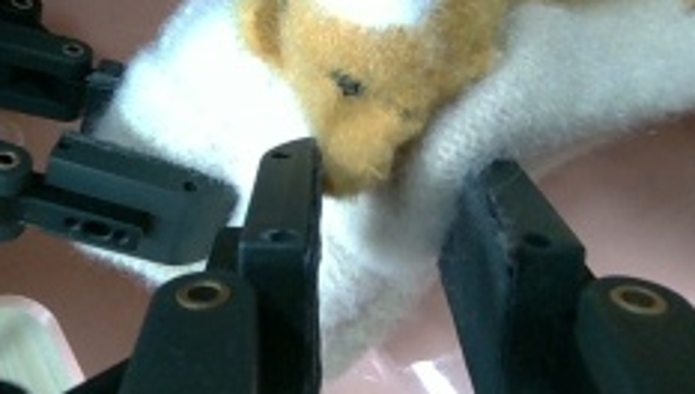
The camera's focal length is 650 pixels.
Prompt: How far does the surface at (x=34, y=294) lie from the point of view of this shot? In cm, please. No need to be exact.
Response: approximately 21cm

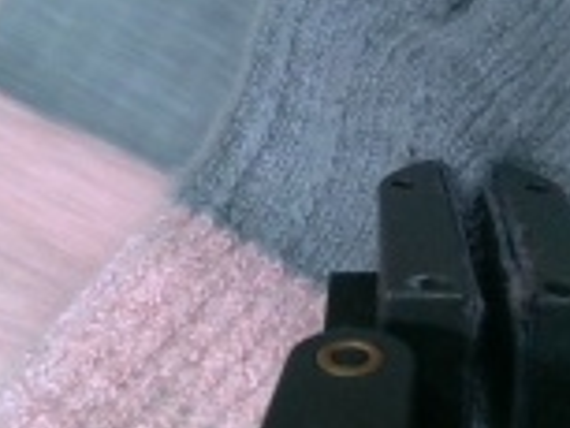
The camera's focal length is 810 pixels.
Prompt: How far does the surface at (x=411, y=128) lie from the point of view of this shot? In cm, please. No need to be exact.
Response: approximately 10cm

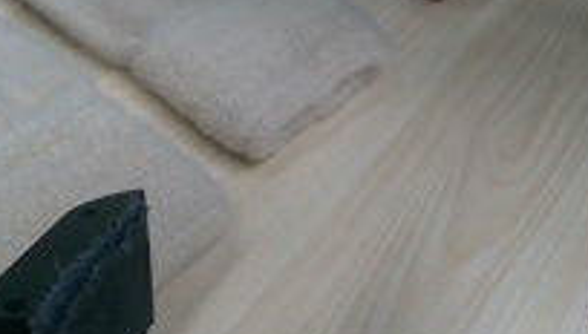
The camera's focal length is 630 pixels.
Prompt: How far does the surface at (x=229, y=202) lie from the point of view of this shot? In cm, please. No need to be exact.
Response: approximately 16cm

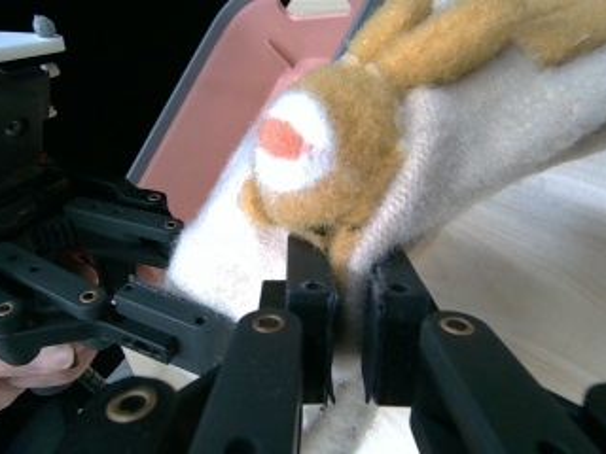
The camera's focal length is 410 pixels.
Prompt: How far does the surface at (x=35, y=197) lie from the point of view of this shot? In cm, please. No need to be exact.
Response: approximately 16cm

